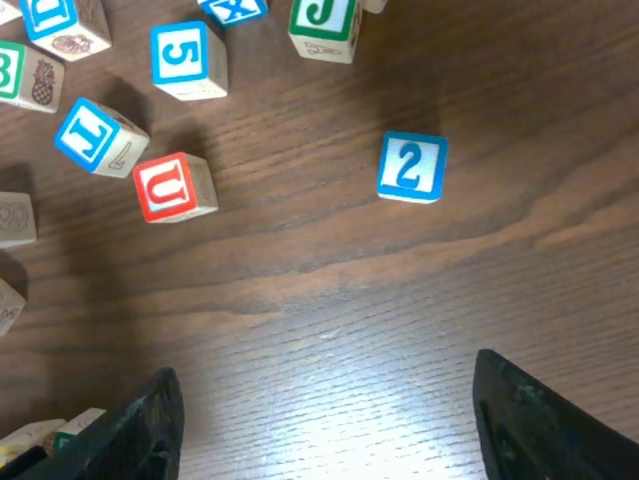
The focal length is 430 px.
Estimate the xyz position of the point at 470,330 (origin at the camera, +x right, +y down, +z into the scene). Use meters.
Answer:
(0.081, 0.048, 0.231)

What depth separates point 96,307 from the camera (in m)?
0.26

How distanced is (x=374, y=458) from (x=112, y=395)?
16.2 cm

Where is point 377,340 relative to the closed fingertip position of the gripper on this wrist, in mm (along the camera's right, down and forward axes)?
(33, 21, 143)

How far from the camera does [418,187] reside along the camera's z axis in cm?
20.2

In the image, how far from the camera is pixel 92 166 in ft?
0.74

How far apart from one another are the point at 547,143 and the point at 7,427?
1.200ft

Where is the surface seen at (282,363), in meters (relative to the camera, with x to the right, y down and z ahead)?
(-0.021, 0.070, 0.246)

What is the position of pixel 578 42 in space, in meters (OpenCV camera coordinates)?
(0.132, -0.101, 0.219)

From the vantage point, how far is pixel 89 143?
8.85 inches

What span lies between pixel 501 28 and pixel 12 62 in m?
0.26

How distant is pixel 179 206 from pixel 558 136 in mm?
198

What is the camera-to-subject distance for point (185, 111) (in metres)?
0.25

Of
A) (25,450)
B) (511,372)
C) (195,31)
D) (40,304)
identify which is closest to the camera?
(511,372)

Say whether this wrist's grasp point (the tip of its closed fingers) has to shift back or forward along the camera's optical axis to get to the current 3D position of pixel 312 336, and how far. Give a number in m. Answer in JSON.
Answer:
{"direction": "forward", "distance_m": 0.148}

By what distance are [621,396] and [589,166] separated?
11.9cm

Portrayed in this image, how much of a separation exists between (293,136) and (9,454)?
9.47 inches

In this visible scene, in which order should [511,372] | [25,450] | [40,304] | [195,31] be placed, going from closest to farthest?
1. [511,372]
2. [195,31]
3. [25,450]
4. [40,304]

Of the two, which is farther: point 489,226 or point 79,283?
point 79,283

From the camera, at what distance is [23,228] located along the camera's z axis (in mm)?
256

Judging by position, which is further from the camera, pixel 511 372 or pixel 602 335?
pixel 602 335

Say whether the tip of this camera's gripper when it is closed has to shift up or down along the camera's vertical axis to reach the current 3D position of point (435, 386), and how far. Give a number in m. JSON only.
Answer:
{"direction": "down", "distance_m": 0.045}

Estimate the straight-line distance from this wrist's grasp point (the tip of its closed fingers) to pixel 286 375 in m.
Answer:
0.16

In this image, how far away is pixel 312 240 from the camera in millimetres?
241

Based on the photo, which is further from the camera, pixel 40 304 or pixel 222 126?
pixel 40 304

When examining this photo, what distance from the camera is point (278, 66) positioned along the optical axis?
0.788 ft

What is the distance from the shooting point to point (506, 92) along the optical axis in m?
0.22
